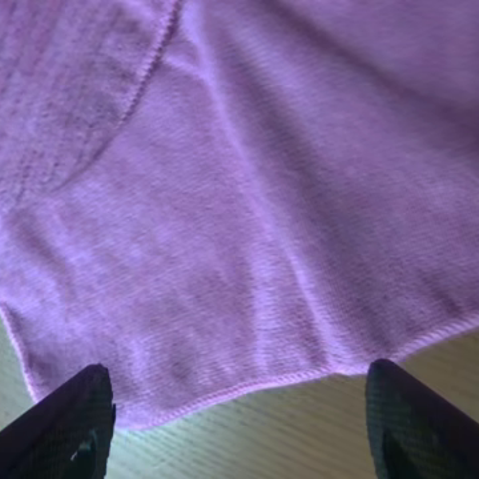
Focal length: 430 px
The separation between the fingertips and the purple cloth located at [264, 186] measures 9.6 centimeters.
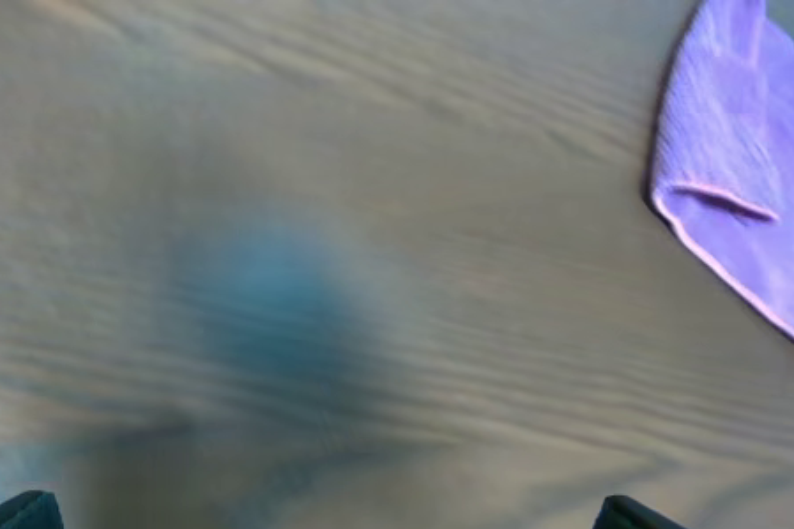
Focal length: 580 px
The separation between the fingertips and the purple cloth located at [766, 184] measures 40.7 centimeters.
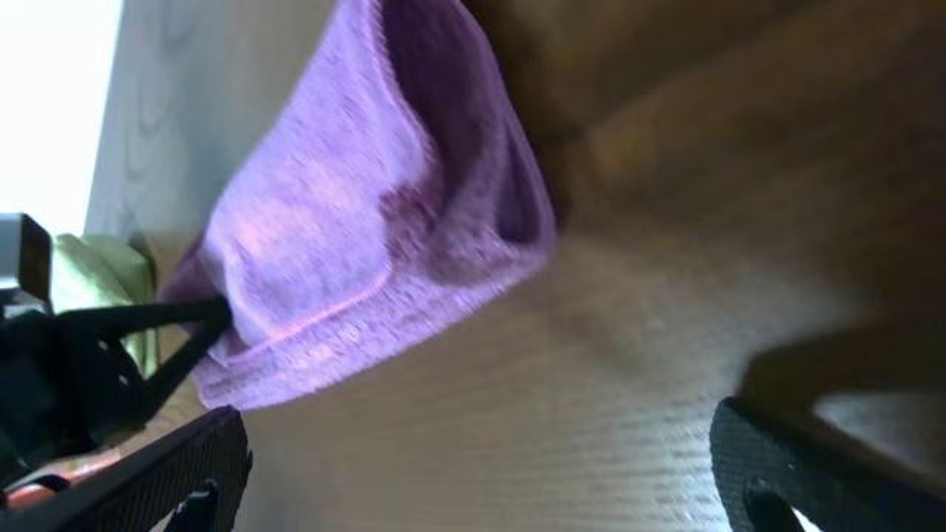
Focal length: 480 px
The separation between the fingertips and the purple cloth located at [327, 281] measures 10.9 centimeters.
